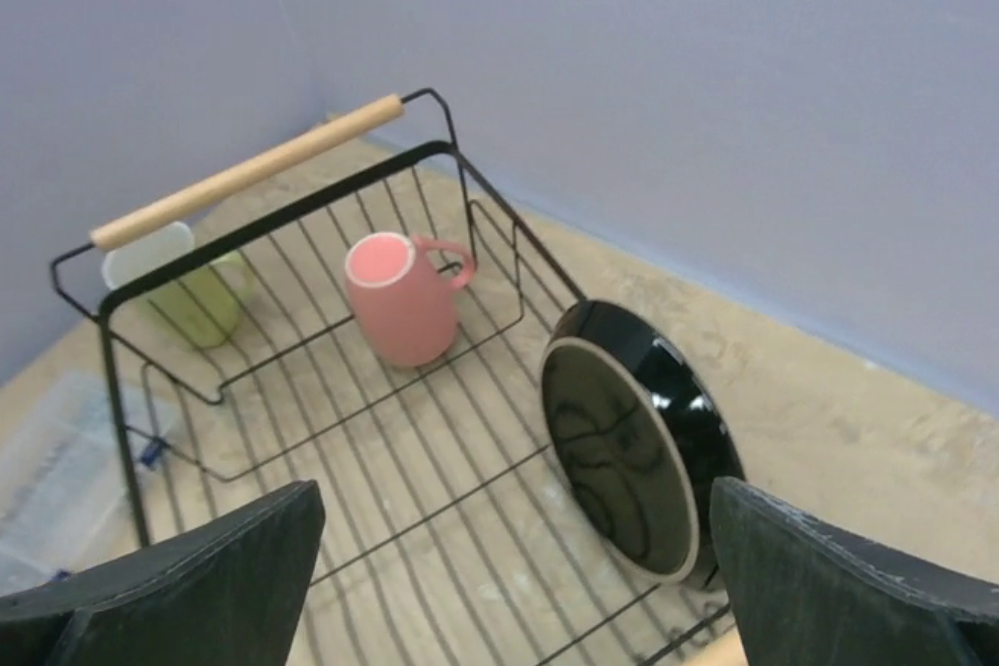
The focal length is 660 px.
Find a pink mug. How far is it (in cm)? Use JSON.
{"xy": [402, 297], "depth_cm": 51.8}
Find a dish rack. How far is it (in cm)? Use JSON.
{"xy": [368, 437], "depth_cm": 57.2}
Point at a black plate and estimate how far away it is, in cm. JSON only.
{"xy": [634, 437], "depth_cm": 38.2}
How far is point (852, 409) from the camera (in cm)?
53.6
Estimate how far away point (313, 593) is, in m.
0.506
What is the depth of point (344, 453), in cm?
56.8
